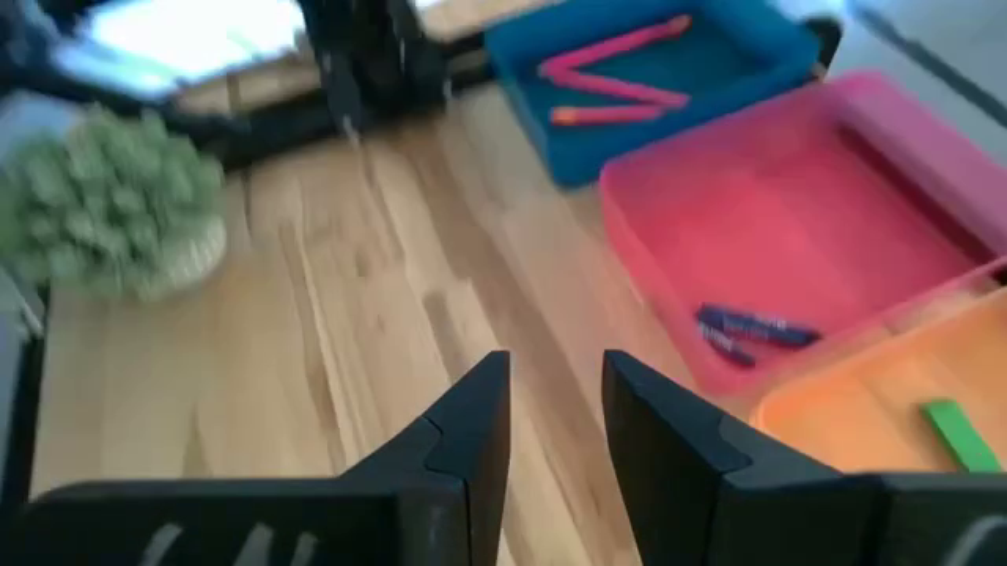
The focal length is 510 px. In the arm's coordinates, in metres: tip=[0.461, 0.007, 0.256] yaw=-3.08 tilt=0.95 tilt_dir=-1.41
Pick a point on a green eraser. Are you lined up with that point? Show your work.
Green eraser: pixel (946, 415)
Where the gripper would land if lowered vertically: (583, 534)
Offset right in the picture ≈ 0.242 m
Offset up in the picture ≈ 0.066 m
Picture right, in the arm's axes = (cos(yaw), sin(yaw)) = (cos(-3.08), sin(-3.08)) = (-0.998, -0.062)
Picture up, in the arm's axes = (-sin(yaw), cos(yaw)) = (0.062, -0.998)
Move = offset right × picture right + offset up × picture up = 0.242 × (-0.998, -0.062) + 0.066 × (0.062, -0.998) = (-0.237, -0.081) m
Goal = tip + move = (0.461, 0.007) + (-0.237, -0.081) = (0.224, -0.074) m
Length of the move = √((-0.237)² + (-0.081)²) = 0.250 m
Lined up (within 0.02 m)? 0.250 ≥ 0.02, so no
